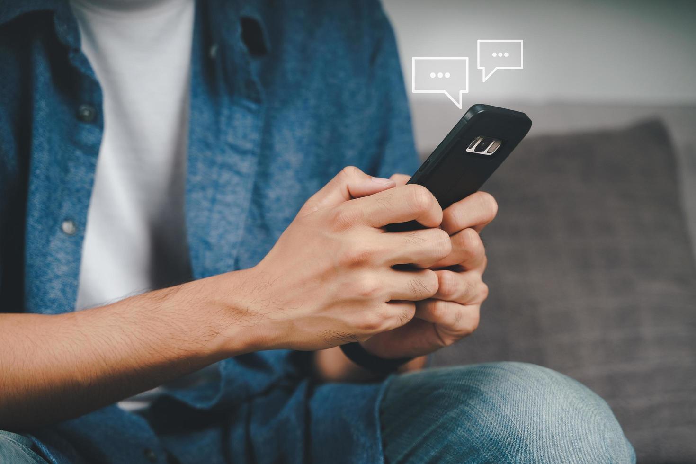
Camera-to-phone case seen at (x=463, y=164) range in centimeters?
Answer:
36 centimetres.
